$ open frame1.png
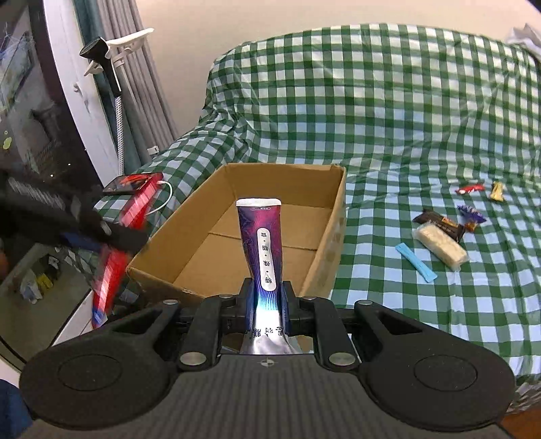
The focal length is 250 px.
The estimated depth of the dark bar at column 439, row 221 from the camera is 43.8 cm.
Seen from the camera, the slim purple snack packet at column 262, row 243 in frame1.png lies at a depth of 12.7 cm.
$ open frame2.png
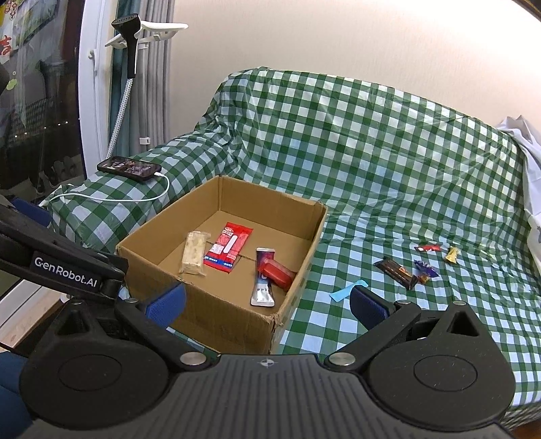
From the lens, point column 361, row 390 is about 4.4 cm away.
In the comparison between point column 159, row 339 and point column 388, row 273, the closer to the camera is point column 159, row 339.
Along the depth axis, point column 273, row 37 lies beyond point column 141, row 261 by 45.7 cm.
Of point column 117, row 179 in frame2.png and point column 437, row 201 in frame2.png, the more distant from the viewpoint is point column 437, row 201 in frame2.png.
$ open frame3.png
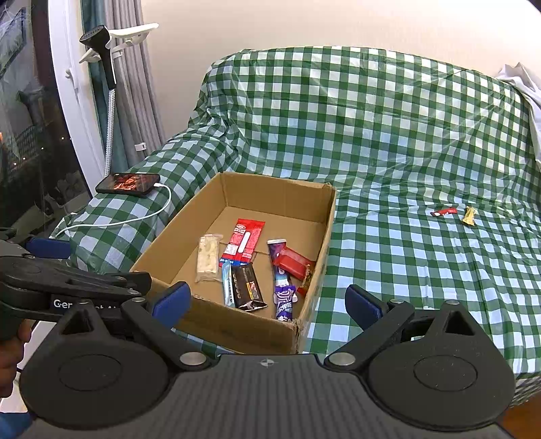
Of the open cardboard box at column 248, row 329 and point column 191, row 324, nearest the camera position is the open cardboard box at column 248, row 329.
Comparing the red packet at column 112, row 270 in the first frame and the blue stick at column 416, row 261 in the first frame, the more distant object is the blue stick.
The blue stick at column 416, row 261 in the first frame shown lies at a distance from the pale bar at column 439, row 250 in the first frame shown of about 5.3 cm.
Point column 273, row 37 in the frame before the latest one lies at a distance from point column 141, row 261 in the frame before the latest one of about 93.6 cm.
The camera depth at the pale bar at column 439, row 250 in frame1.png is 38.0 cm.
